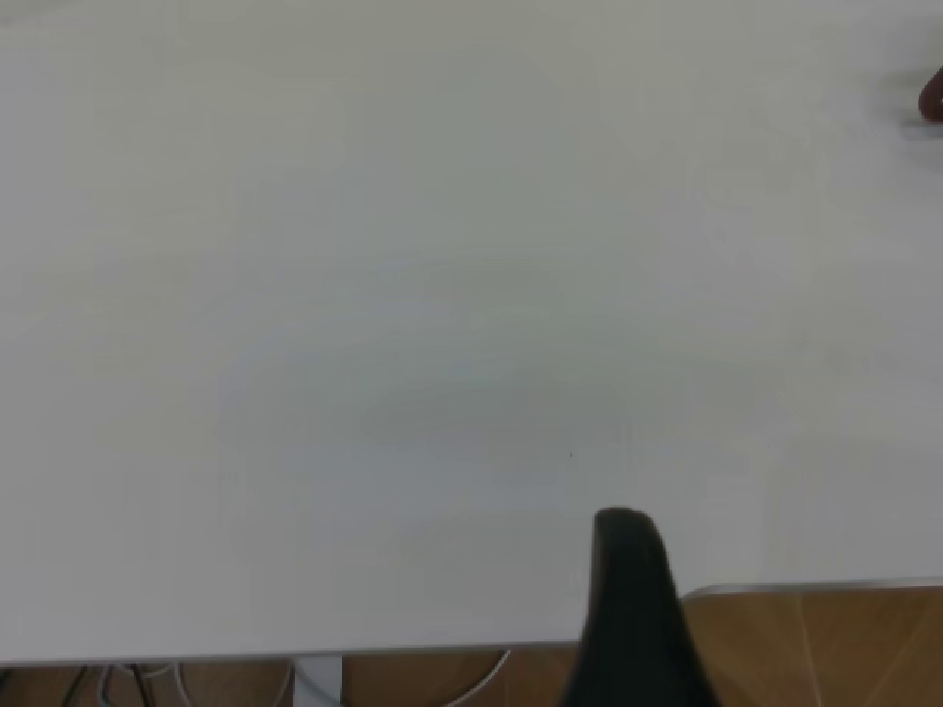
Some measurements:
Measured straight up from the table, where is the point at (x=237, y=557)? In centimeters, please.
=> 0.0
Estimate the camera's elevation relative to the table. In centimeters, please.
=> 46.3
